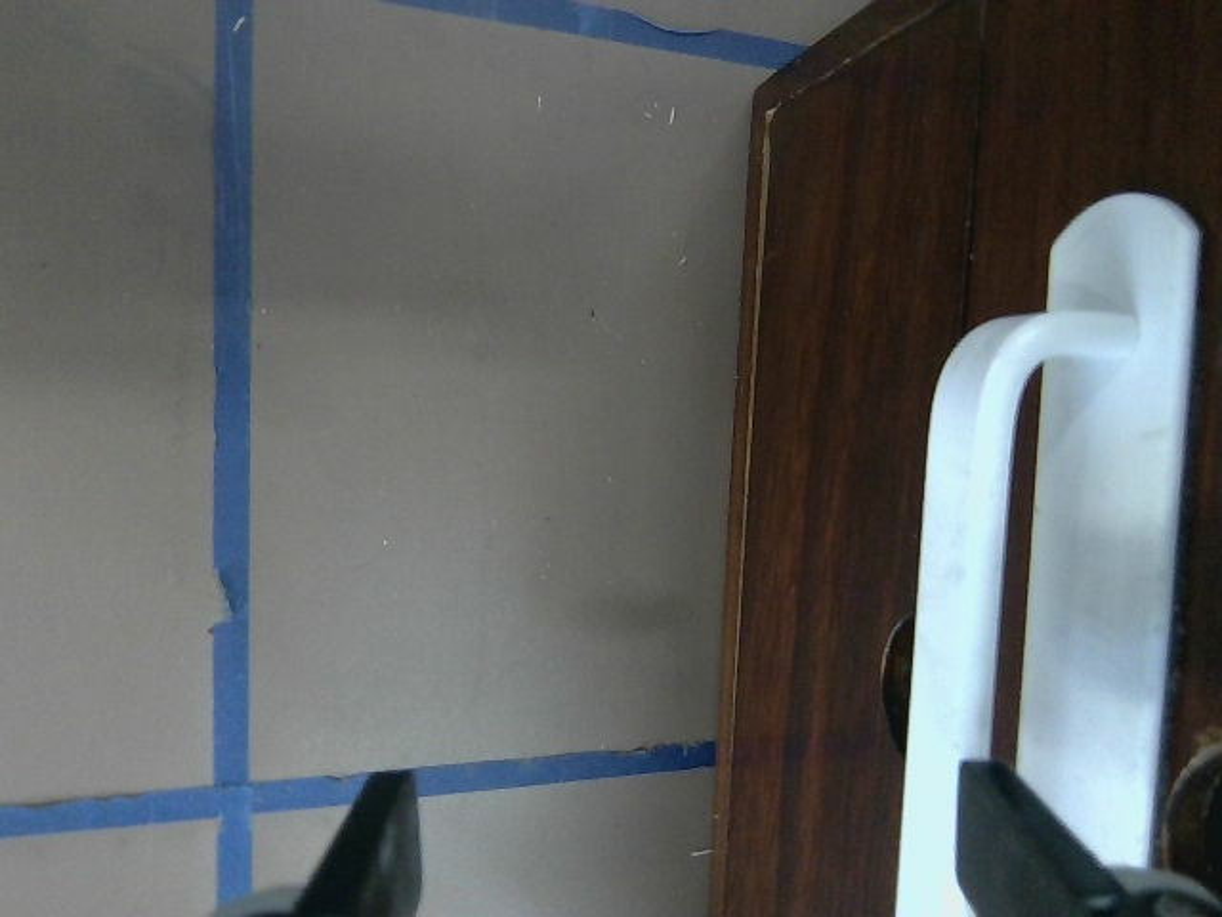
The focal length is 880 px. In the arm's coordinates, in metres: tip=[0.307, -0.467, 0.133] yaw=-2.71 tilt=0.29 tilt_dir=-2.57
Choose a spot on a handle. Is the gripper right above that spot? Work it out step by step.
Handle: at (1114, 333)
Spot straight below the gripper: (533, 617)
Offset right in the picture ≈ 0.065 m
Offset up in the picture ≈ 0.079 m
Picture right, in the arm's axes = (cos(yaw), sin(yaw)) = (cos(-2.71), sin(-2.71)) = (-0.908, -0.418)
Picture up, in the arm's axes = (-sin(yaw), cos(yaw)) = (0.418, -0.908)
Move = offset right × picture right + offset up × picture up = 0.065 × (-0.908, -0.418) + 0.079 × (0.418, -0.908) = (-0.026, -0.099) m
Target = tip + move = (0.307, -0.467) + (-0.026, -0.099) = (0.281, -0.566) m
Distance to move = √((-0.026)² + (-0.099)²) = 0.102 m
Lined up (within 0.02 m)? 0.102 ≥ 0.02, so no
